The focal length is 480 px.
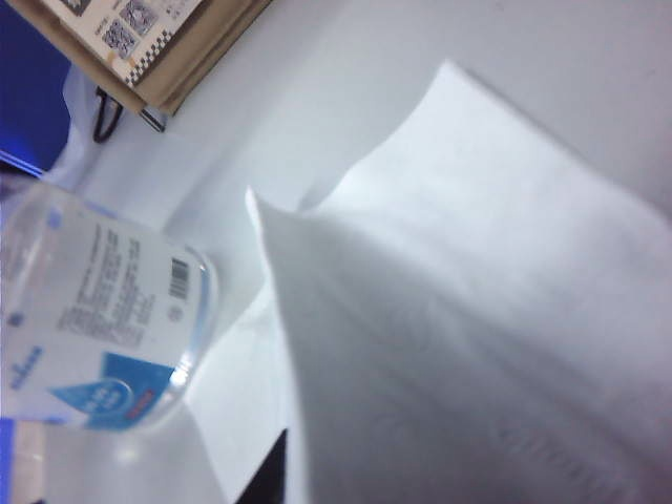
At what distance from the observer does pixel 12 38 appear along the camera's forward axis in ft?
1.500

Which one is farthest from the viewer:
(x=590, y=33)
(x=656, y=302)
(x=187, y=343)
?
(x=187, y=343)

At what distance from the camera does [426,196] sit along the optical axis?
0.141 metres

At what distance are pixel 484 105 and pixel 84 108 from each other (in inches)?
15.20

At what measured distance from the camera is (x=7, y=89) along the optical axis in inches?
18.77

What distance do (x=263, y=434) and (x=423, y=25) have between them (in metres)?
0.153

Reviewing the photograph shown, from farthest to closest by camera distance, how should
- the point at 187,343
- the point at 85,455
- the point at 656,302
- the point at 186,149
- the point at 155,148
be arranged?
the point at 155,148
the point at 186,149
the point at 85,455
the point at 187,343
the point at 656,302

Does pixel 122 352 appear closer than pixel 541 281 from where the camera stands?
No

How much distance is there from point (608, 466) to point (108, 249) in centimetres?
15.9

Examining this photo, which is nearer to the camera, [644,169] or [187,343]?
[644,169]

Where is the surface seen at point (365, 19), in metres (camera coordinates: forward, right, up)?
(0.205, 0.010, 0.099)

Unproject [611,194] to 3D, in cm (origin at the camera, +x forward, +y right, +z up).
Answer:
(10.6, 5.9, 1.2)

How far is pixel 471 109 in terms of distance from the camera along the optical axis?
0.143 metres

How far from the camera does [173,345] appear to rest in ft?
0.591

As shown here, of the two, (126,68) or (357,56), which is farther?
(126,68)

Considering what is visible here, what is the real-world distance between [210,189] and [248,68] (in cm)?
7.7

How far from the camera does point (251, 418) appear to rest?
0.158 m

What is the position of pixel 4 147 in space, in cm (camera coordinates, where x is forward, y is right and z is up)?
(50.2, -35.4, 10.8)

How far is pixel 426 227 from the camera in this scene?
13.6cm

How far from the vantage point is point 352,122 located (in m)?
0.183

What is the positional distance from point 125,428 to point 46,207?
0.284 ft

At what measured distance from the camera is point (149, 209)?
0.291 metres
